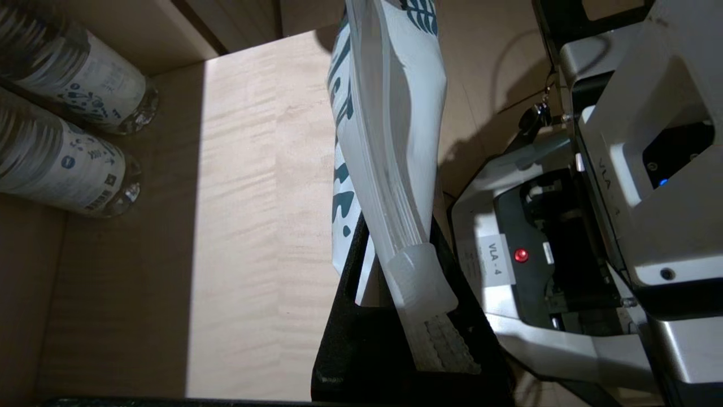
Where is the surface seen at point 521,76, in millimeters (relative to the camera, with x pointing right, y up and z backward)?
(478, 401, -1102)

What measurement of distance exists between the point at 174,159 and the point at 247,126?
78 mm

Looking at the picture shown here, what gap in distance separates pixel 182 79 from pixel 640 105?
41.0 cm

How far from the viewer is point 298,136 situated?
31.6 centimetres

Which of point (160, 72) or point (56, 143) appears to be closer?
point (56, 143)

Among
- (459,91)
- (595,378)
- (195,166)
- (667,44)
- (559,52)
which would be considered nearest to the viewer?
(667,44)

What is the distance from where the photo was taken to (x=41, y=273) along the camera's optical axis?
328mm

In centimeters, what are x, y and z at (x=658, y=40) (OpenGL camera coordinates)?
(19.3, 11.0, -23.7)

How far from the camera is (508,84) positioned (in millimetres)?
1103

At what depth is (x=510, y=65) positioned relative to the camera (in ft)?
3.67

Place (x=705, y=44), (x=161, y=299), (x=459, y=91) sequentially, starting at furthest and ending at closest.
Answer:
(x=459, y=91)
(x=161, y=299)
(x=705, y=44)

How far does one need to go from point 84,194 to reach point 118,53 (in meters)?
0.14

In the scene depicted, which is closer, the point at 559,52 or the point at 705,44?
the point at 705,44

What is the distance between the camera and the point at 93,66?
300mm

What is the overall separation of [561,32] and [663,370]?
0.37 m

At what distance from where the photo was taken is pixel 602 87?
40.4 centimetres

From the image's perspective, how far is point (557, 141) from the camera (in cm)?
76.9

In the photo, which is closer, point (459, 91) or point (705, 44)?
point (705, 44)

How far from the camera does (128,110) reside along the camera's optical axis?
0.34 metres

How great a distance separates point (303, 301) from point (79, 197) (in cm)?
20.1

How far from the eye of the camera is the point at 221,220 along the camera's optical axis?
0.31 meters

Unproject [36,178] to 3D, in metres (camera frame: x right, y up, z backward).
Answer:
(-0.235, 0.022, -0.262)

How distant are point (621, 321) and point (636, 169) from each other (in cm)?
44.9
